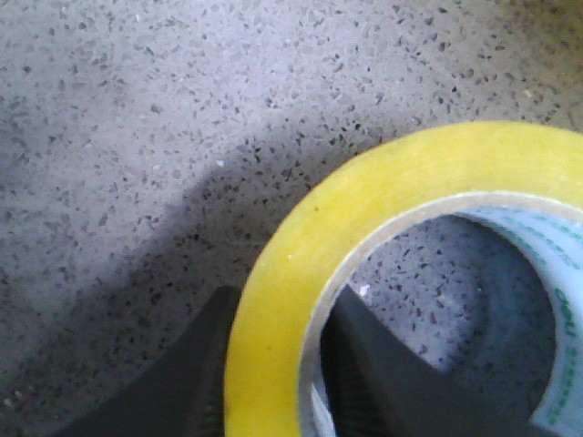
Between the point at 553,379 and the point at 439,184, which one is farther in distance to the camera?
the point at 553,379

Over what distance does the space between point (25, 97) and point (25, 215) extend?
0.124 ft

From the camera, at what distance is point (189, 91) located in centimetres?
14.4

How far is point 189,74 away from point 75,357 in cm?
9.6

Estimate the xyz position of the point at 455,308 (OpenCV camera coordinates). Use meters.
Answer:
(0.051, 0.034, 0.139)

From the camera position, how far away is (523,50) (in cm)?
14.2

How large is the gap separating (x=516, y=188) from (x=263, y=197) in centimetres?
7.6

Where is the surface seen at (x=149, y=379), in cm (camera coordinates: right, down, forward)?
(-2.2, 2.8, 6.8)

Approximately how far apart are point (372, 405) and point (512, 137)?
0.058m

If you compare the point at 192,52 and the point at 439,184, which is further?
the point at 192,52

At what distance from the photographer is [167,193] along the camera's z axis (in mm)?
142

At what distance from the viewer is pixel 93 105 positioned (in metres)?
0.144

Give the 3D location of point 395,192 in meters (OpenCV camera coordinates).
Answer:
(0.020, -0.001, 0.088)

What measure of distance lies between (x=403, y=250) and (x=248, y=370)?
0.070m

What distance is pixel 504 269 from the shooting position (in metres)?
0.138

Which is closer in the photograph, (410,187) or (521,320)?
(410,187)

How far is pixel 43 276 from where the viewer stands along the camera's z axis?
142mm

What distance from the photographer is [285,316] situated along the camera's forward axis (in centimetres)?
8.7

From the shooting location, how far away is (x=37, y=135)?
14.4cm

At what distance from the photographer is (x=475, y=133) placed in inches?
3.51
